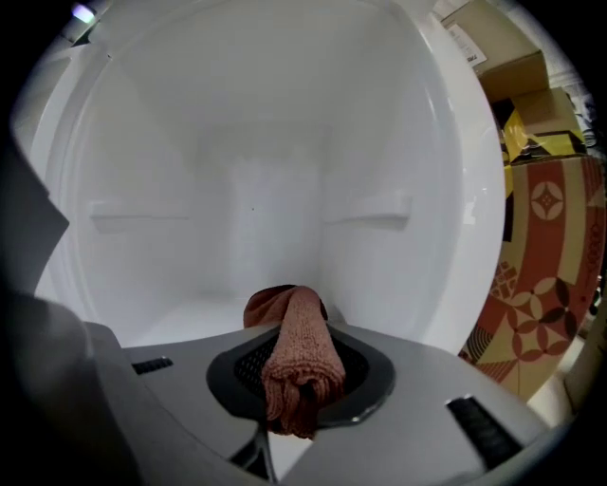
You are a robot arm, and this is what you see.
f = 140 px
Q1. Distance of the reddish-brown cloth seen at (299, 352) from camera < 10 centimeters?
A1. yes

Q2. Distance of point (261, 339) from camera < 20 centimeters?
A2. yes

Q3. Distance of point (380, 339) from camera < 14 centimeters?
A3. yes

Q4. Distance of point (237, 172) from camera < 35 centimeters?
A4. yes

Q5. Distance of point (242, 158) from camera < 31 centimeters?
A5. yes

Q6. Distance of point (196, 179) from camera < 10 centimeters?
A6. no

